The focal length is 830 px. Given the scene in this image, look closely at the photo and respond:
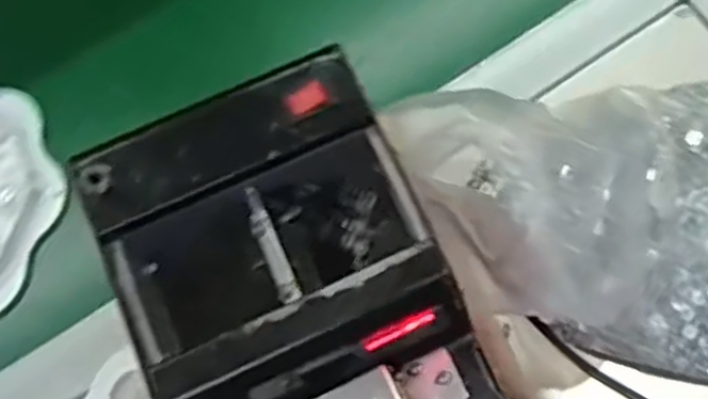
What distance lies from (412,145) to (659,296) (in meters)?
0.160

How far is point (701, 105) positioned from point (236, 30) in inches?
14.37

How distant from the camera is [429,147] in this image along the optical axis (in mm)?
468

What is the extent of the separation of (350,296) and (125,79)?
1.169 ft

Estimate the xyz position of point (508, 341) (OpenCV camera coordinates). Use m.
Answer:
(0.089, 0.081, 0.459)

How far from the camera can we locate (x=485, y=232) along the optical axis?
1.564 ft

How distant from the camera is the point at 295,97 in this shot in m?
0.362

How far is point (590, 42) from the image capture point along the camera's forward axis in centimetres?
52.5

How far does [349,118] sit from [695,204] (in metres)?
0.202

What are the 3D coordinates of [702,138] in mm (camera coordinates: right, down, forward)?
(197, -36, 445)

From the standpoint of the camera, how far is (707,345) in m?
0.406

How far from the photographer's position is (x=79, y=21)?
71.9cm

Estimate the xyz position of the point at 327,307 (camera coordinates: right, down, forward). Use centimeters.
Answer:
(-0.8, 4.3, 33.1)

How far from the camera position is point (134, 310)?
349mm

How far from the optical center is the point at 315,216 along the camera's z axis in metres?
0.441

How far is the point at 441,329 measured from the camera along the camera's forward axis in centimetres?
36.1

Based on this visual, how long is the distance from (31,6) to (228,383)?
0.463 m
